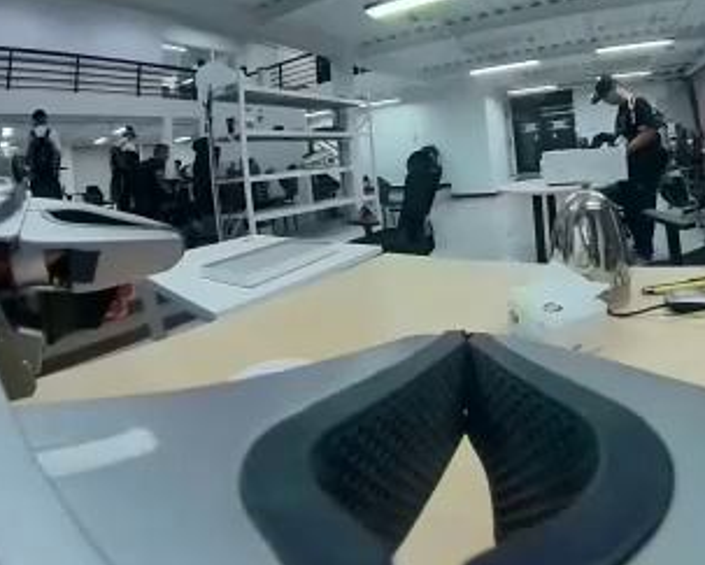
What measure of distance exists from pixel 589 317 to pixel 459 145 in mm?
4896

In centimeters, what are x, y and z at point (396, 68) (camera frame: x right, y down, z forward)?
(49.8, -306.2, 449.8)

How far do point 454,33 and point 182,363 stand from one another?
184.03 inches

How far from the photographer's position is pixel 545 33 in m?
3.354

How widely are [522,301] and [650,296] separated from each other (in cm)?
28.2

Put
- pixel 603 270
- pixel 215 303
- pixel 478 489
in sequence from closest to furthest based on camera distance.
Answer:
pixel 478 489 → pixel 603 270 → pixel 215 303

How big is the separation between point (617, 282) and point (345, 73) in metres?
4.908

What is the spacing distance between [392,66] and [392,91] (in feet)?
1.631

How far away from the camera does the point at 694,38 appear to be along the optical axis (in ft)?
7.782

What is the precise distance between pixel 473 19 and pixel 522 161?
88.92 inches

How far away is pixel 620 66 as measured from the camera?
10.557 ft

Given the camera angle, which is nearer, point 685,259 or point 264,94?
point 685,259

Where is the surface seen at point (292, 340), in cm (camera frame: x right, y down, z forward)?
(-11.0, 10.6, 69.2)

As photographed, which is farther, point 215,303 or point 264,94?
point 264,94

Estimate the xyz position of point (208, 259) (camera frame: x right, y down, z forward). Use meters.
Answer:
(-0.519, -0.065, 1.328)

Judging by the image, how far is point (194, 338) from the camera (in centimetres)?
74.8

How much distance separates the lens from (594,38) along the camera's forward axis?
3177mm

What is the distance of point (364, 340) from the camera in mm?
648

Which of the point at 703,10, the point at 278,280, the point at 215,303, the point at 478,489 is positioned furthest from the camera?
the point at 703,10

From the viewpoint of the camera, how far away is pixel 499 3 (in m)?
2.935

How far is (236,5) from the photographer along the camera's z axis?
10.108ft

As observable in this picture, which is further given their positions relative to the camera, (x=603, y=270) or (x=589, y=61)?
(x=589, y=61)

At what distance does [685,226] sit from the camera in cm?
90.7
